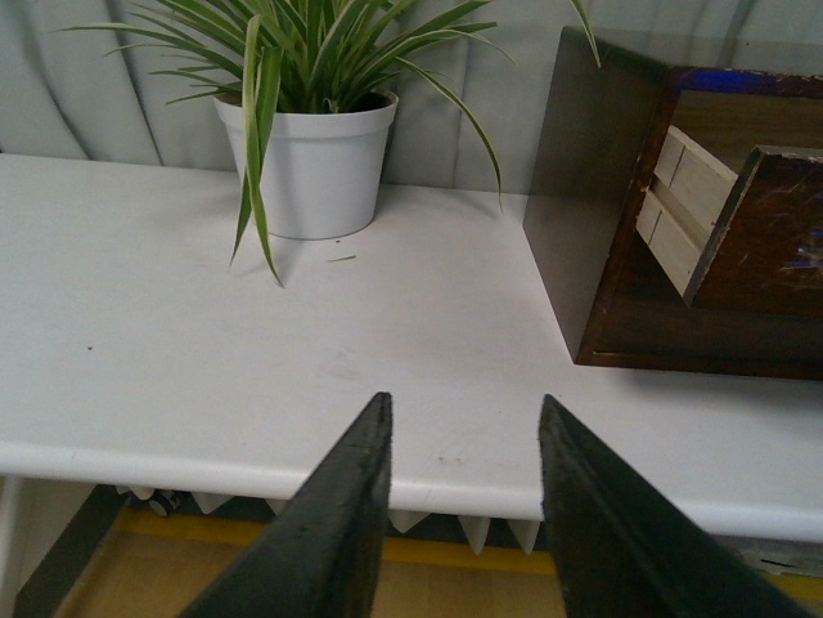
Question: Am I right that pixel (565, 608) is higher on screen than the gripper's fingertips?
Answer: No.

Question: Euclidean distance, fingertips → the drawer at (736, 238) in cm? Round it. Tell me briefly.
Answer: Something like 20 cm.

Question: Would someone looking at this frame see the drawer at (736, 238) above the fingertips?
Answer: Yes.

